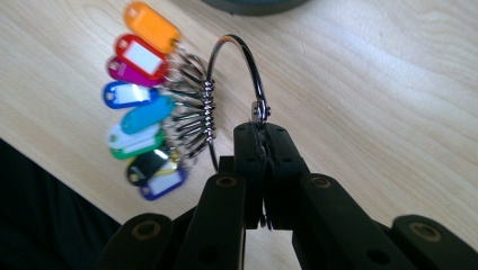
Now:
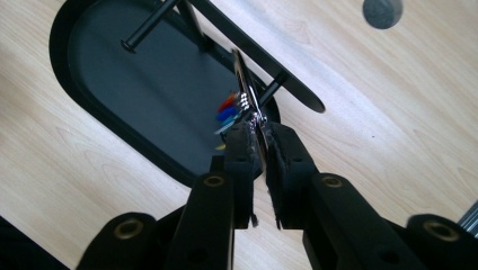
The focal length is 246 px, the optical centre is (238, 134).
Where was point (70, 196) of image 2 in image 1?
[17, 45]
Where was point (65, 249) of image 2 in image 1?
[24, 132]
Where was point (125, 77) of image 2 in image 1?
out of view
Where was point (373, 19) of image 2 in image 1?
out of view
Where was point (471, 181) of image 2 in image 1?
out of view
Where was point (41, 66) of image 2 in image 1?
out of view
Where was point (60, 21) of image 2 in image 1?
out of view
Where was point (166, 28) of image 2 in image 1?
out of view
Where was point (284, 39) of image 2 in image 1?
out of view
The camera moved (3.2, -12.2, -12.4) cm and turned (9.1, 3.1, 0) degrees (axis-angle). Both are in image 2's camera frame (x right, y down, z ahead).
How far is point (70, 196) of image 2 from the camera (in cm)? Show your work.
In image 1: (17, 45)
Lens distortion: small
Without the rotation = (17, 45) rotated by (-9.1, -3.1, 0) degrees = (2, 84)
Disparity in y = 84 - 196 = -112 px
Pixels from centre = 84 - 134 = -50 px
Depth = (focal length * move down - pixels from centre * move ahead) / disparity = (246 * (-12.2) - (-50) * (-12.4)) / (-112) = (-3001.2 - 620) / (-112) = -3621.2 / (-112) = 32.3 cm
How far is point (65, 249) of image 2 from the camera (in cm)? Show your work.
In image 1: (24, 132)
Lens distortion: small
Without the rotation = (24, 132) rotated by (-9.1, -3.1, 0) degrees = (-3, 172)
Disparity in y = 172 - 249 = -77 px
Pixels from centre = 172 - 134 = 38 px
Depth = (focal length * move down - pixels from centre * move ahead) / disparity = (246 * (-12.2) - 38 * (-12.4)) / (-77) = (-3001.2 - (-471.2)) / (-77) = -2530 / (-77) = 32.9 cm
